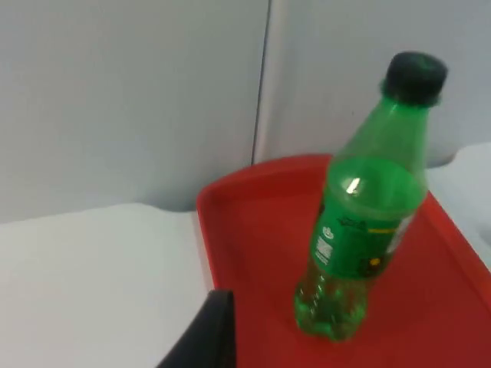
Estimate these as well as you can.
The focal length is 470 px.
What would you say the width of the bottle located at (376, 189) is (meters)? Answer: approx. 0.06 m
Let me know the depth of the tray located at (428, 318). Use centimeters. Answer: approx. 41 cm
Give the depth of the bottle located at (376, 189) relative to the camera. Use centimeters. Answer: approx. 27 cm
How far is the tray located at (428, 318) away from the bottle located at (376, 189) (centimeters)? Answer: approx. 20 cm
